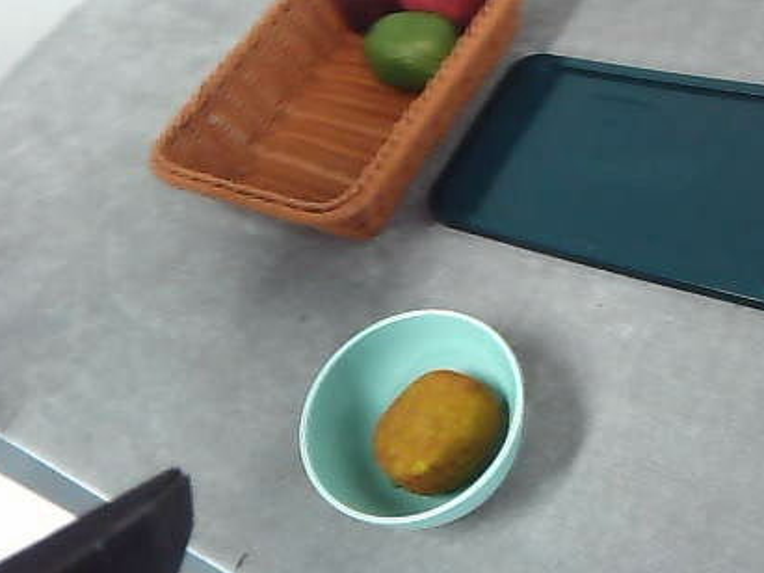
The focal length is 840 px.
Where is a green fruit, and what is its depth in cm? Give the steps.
Position in the image: (406, 43)
Edges: (382, 81), (428, 13)
Apparent size = √((428 - 382)² + (81 - 13)²) = 82 px
Real size ≈ 5.8 cm
Distance = focal length × real size / apparent size = 840 × 5.8 / 82 = 59.4 cm
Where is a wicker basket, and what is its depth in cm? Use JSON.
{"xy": [290, 134], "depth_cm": 64.6}
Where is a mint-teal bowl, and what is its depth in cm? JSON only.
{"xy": [395, 350], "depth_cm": 48.4}
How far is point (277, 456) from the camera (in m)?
0.50
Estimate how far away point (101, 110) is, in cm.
74.5
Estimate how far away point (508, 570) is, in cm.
43.0
